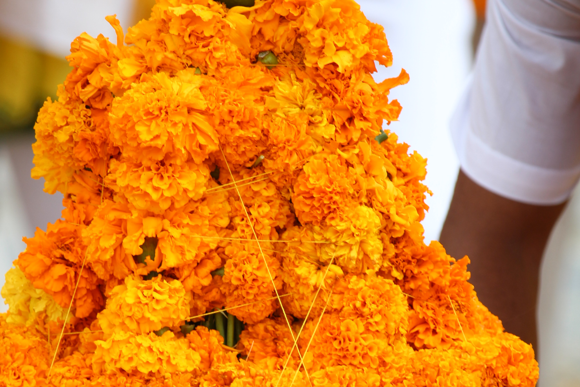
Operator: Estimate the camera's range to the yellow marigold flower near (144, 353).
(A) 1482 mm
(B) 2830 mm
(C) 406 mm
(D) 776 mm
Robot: (D) 776 mm
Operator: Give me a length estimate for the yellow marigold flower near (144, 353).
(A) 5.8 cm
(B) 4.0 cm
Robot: (A) 5.8 cm
